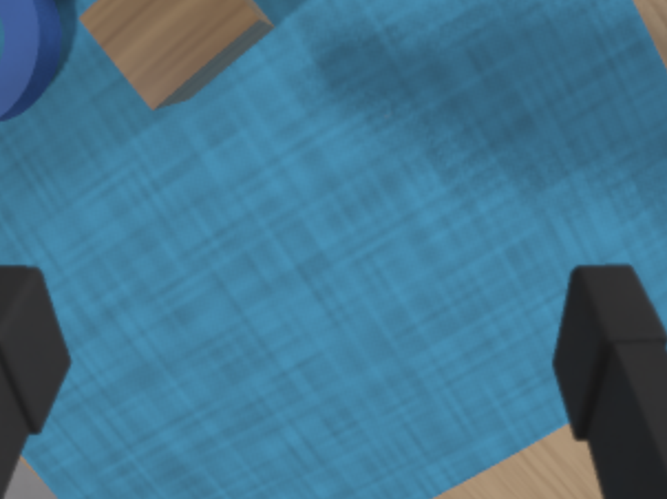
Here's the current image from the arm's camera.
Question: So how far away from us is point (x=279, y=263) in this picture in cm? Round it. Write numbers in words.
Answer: Twenty-three centimetres.

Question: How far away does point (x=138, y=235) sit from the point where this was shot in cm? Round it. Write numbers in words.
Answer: Twenty-three centimetres.

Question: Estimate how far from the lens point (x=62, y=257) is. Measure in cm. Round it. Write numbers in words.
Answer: Twenty-three centimetres.

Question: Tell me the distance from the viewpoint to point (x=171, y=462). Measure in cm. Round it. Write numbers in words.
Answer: Twenty-six centimetres.

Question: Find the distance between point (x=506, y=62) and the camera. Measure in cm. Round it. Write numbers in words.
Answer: Twenty-two centimetres.

